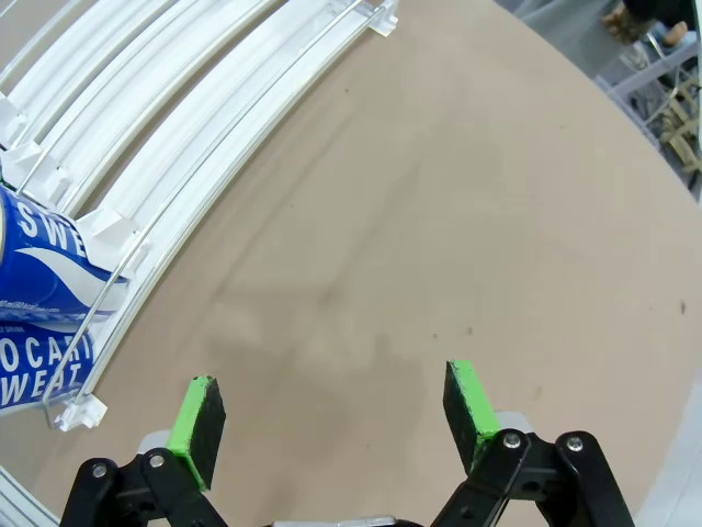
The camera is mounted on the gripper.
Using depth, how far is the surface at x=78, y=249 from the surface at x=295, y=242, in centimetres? About 13.4 cm apart.
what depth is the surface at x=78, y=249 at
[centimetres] 15.8 cm, roughly.
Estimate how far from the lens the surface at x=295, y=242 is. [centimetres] Maybe 25.4 cm.
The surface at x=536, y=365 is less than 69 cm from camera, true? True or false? True.
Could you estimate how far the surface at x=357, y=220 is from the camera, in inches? 10.4 in.
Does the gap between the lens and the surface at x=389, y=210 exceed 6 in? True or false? True.
